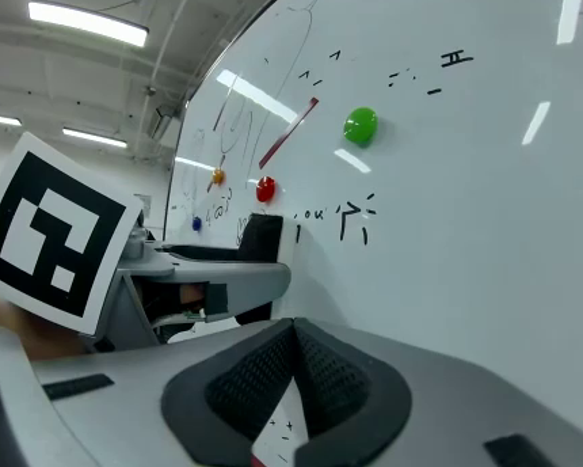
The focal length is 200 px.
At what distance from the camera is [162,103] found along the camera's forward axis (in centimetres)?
244.0

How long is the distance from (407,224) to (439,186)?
32 millimetres

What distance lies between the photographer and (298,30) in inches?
8.72

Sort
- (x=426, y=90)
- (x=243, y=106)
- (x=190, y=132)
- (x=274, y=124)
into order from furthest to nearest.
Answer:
1. (x=190, y=132)
2. (x=243, y=106)
3. (x=274, y=124)
4. (x=426, y=90)

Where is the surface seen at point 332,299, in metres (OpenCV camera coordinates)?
(0.033, 0.053, 0.160)

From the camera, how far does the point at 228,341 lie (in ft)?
0.27

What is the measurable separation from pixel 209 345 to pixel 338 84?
226mm

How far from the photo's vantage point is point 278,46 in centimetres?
25.3

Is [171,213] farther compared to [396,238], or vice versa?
[171,213]

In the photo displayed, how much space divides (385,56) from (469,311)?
0.670 feet

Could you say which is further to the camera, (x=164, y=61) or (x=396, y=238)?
(x=164, y=61)

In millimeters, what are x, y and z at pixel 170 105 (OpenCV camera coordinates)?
(-1835, -1892, 2481)

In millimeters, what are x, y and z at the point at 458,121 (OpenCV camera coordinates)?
(107, -70, 98)

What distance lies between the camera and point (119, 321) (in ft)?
0.24

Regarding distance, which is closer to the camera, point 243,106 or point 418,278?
point 418,278

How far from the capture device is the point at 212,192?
0.35 m

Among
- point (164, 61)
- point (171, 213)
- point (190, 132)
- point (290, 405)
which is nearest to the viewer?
point (290, 405)

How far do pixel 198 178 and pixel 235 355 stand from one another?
0.42m

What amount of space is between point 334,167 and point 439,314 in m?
0.13

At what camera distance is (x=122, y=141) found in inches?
124.17

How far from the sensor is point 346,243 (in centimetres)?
15.5

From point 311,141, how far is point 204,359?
7.50 inches

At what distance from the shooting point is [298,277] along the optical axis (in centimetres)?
18.8
